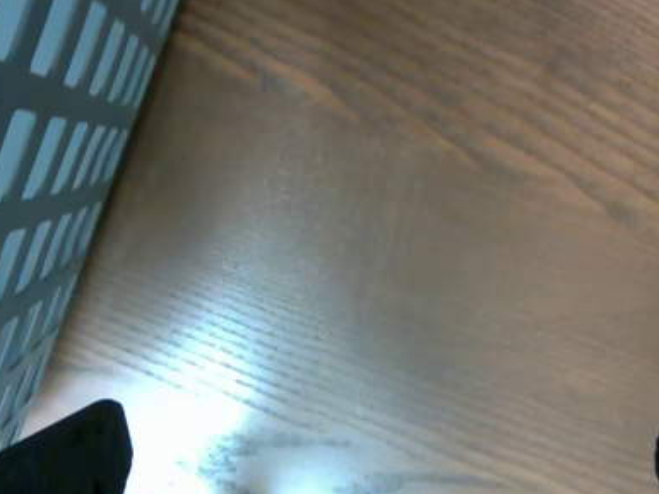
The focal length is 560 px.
**distance from camera to the spot at pixel (242, 164)? Measure in inches. Answer in a sentence.**
I'd say 12.6 inches.

**Depth reading at the spot at pixel (52, 159)? Measure in inches. Answer in a sentence.**
It's roughly 7.3 inches from the lens.

**Range to the spot at pixel (308, 93)? Measure in inches. Answer in a sentence.**
It's roughly 12.5 inches from the lens.

**Farther one, the spot at pixel (84, 214) or the spot at pixel (555, 416)? Tell me briefly.**
Looks like the spot at pixel (555, 416).

